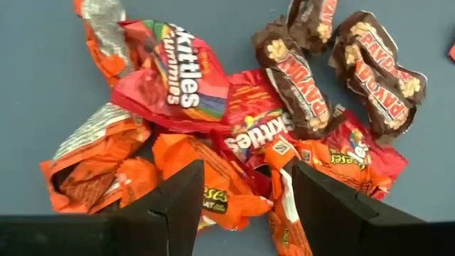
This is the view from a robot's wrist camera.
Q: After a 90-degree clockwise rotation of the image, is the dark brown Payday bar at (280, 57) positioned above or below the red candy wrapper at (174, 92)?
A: below
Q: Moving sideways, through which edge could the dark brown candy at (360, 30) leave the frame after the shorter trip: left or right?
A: right
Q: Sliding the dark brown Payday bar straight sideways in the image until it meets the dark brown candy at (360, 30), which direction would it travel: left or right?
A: right
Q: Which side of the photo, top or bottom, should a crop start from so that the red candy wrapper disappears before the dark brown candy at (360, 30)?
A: bottom
